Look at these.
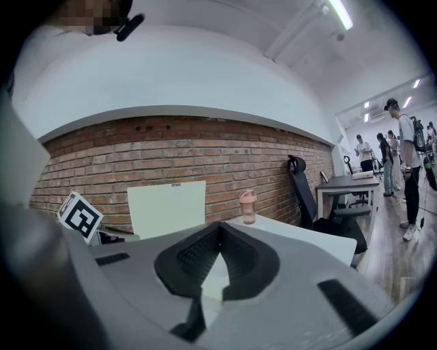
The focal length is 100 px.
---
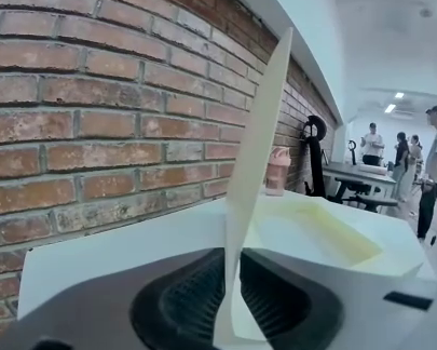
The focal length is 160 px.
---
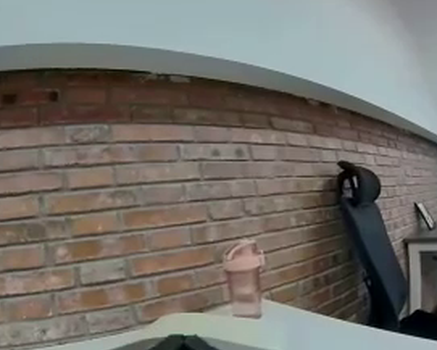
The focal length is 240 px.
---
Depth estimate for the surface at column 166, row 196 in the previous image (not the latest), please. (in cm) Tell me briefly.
About 40.1 centimeters from the camera.

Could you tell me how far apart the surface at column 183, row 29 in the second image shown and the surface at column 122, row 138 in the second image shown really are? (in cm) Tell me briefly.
They're about 31.1 centimeters apart.

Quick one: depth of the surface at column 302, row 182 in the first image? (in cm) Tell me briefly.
Around 76.8 centimeters.

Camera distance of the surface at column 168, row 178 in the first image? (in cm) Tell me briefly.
54.2 centimeters or so.

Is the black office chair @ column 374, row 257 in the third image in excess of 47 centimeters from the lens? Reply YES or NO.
YES

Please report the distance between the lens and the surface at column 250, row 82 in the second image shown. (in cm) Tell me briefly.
It's roughly 54.4 centimeters from the lens.

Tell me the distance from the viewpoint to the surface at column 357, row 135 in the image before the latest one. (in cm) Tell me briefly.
Approximately 266.6 centimeters.

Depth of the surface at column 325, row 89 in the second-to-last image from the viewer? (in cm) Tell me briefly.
The camera is 103.4 centimeters from the surface at column 325, row 89 in the second-to-last image.

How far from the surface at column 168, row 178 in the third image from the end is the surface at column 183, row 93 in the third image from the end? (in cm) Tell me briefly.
That's roughly 49.7 centimeters.

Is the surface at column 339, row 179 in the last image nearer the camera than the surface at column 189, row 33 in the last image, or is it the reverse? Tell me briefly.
The surface at column 189, row 33 in the last image is closer.

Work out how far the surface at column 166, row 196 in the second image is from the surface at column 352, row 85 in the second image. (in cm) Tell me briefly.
Around 334.9 centimeters, point to point.

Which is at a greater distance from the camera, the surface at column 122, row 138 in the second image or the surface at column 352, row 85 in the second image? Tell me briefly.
The surface at column 352, row 85 in the second image, I'd say.

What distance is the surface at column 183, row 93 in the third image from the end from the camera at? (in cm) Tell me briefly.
Roughly 49.2 centimeters from the viewpoint.

